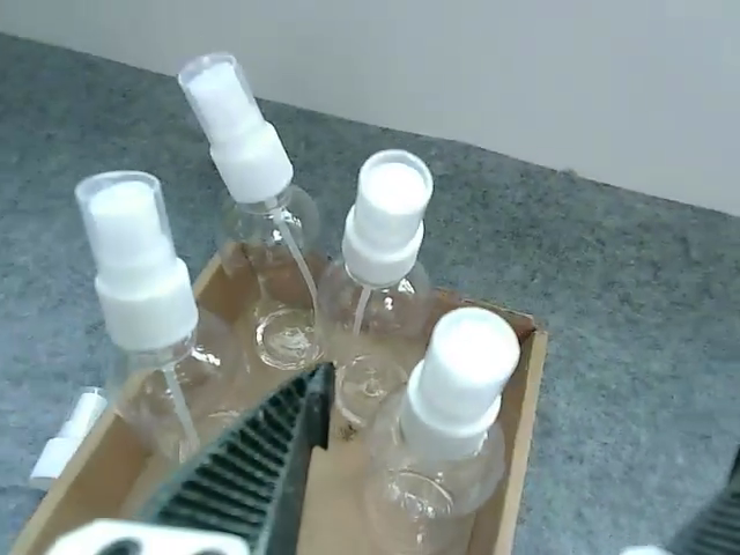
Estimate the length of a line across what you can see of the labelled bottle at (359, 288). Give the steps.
Physical size ≈ 3.9 cm
Edge pixels: (318, 289), (430, 287)
Size in the image = √((430 − 318)² + (289 − 287)²) = 112 px
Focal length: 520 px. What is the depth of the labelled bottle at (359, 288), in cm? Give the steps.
Depth = focal length × physical size ÷ size in the image = 520 × 3.9 ÷ 112 = 18.1 cm
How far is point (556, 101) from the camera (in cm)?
31.0
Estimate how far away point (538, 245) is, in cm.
30.6
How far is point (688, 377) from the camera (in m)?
0.261
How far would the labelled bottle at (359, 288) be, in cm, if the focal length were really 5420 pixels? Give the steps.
Depth = focal length × physical size ÷ size in the image = 5420 × 3.9 ÷ 112 = 188.7 cm
